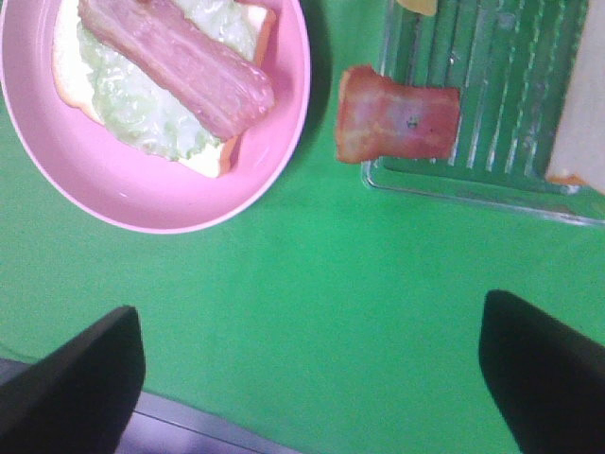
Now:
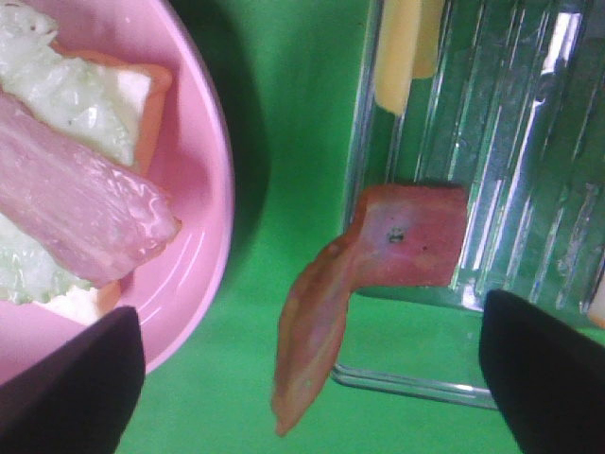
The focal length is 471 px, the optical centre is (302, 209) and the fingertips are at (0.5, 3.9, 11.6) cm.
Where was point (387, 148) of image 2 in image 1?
[406, 63]
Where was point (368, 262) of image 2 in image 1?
[393, 138]
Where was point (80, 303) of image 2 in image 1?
[209, 159]
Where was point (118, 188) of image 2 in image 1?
[243, 75]
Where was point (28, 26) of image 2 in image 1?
out of view
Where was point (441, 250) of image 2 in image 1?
[442, 131]
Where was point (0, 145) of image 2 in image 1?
[179, 50]
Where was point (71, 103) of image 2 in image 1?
[222, 22]
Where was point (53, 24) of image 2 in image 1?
out of view
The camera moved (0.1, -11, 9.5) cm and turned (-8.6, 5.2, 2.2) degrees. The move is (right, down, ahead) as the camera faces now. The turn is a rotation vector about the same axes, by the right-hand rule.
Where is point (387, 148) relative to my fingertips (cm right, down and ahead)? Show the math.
Match in image 1: (406, 63)
Lens distortion: small
Without the rotation = (406, 63) rotated by (8.6, -5.2, -2.2) degrees = (360, -19)
Disparity in y = -19 − 148 = -167 px
Pixels from centre = -19 − 209 = -228 px
Depth = (focal length × move down − pixels from centre × move ahead) ÷ disparity = (471 × (-11) − (-228) × 9.5) ÷ (-167) = (-5181 − (-2166)) ÷ (-167) = -3015 ÷ (-167) = 18.1 cm
Right of the camera = (x − centre x) × depth ÷ focal length = (387 − 302) × 18.1 ÷ 471 = 3.3 cm
Down from the camera = (y − centre y) × depth ÷ focal length = (148 − 209) × 18.1 ÷ 471 = -2.3 cm
Offset = (right, down, depth) − fingertips = (3.3, -2.3, 18.1) − (0.5, 3.9, 11.6) = (2.8, -6.2, 6.5) cm
Is that point where the fingertips would close? no
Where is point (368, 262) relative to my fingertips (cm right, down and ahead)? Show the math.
Match in image 1: (393, 138)
Lens distortion: small
Without the rotation = (393, 138) rotated by (8.6, -5.2, -2.2) degrees = (347, 62)
Disparity in y = 62 − 262 = -200 px
Pixels from centre = 62 − 209 = -147 px
Depth = (focal length × move down − pixels from centre × move ahead) ÷ disparity = (471 × (-11) − (-147) × 9.5) ÷ (-200) = (-5181 − (-1396.5)) ÷ (-200) = -3784.5 ÷ (-200) = 18.9 cm
Right of the camera = (x − centre x) × depth ÷ focal length = (368 − 302) × 18.9 ÷ 471 = 2.6 cm
Down from the camera = (y − centre y) × depth ÷ focal length = (262 − 209) × 18.9 ÷ 471 = 2.1 cm
Offset = (right, down, depth) − fingertips = (2.6, 2.1, 18.9) − (0.5, 3.9, 11.6) = (2.1, -1.8, 7.3) cm
Is that point where the fingertips would close? no
